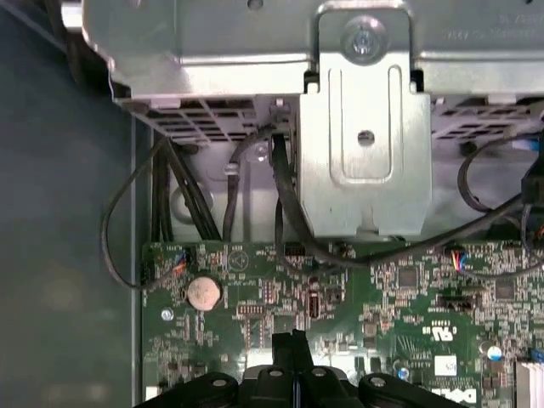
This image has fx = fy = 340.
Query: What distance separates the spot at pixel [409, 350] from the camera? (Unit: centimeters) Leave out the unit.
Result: 20.2
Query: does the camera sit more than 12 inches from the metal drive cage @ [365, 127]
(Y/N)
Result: N
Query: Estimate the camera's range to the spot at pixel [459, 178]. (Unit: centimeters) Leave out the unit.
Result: 19.3
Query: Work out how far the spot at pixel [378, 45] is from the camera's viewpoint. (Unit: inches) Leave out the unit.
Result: 4.9
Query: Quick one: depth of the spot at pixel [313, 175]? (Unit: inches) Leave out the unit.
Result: 4.9
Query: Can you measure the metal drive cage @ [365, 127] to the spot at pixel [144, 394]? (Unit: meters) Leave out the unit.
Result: 0.201
